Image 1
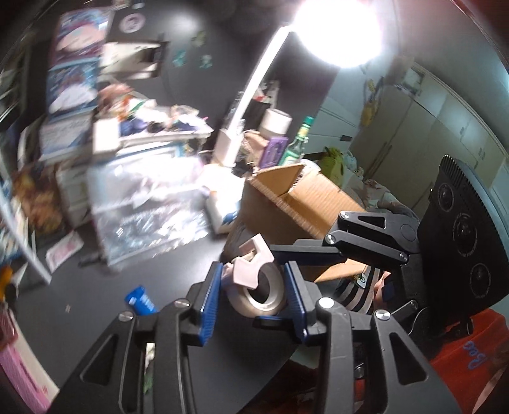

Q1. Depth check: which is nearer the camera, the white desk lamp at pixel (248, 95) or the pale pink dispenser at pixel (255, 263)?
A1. pale pink dispenser

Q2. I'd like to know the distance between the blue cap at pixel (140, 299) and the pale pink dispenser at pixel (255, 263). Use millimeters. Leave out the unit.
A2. 218

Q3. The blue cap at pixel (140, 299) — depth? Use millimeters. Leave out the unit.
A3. 228

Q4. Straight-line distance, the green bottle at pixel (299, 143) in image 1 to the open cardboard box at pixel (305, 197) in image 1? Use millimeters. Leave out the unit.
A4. 236

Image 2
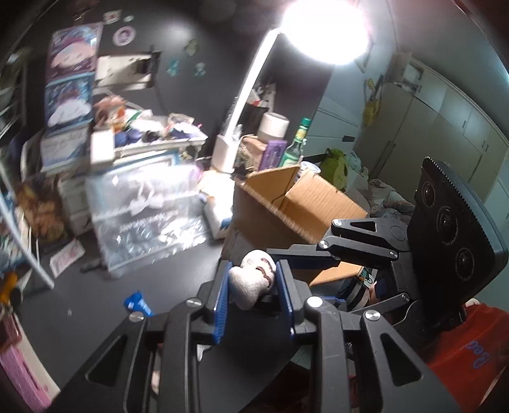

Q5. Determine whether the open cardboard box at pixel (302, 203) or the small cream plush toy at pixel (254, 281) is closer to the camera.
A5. small cream plush toy

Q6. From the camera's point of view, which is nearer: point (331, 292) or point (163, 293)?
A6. point (163, 293)

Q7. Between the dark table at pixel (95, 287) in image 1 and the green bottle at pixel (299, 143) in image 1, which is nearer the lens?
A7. dark table

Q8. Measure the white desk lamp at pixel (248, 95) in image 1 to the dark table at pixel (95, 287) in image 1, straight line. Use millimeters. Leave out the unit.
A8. 496

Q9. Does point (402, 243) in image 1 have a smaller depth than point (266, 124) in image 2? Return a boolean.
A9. True

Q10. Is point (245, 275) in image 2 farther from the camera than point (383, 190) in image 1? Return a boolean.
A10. False

